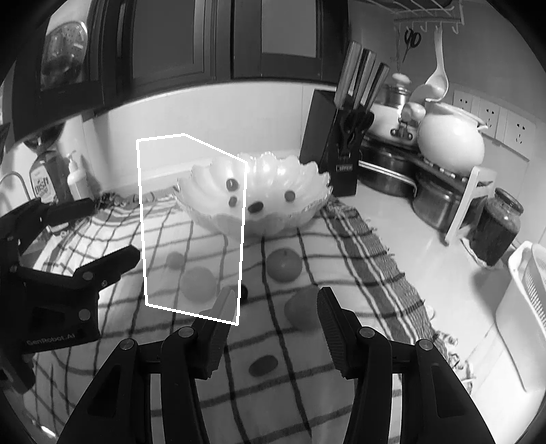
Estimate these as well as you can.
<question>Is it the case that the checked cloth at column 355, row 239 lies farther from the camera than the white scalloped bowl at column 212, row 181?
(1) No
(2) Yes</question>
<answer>(1)</answer>
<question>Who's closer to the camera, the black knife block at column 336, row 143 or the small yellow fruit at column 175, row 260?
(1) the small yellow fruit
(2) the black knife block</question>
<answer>(1)</answer>
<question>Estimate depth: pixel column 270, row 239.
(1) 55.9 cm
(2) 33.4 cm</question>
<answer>(2)</answer>
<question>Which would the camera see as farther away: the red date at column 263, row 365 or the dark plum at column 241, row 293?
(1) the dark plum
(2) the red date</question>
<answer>(1)</answer>
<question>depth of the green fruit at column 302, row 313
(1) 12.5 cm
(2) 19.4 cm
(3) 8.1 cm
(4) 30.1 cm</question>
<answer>(2)</answer>
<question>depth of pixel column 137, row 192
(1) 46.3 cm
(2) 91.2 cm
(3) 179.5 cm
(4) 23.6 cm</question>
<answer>(1)</answer>
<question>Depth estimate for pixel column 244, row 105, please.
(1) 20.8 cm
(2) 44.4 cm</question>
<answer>(2)</answer>
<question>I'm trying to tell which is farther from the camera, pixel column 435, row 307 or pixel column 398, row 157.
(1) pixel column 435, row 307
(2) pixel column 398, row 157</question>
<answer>(2)</answer>
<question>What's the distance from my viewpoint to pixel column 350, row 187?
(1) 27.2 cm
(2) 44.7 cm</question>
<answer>(2)</answer>
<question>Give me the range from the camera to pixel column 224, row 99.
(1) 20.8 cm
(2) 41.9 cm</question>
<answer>(2)</answer>
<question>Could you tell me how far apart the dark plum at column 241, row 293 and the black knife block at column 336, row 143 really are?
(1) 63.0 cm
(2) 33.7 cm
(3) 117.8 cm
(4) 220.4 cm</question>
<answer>(2)</answer>
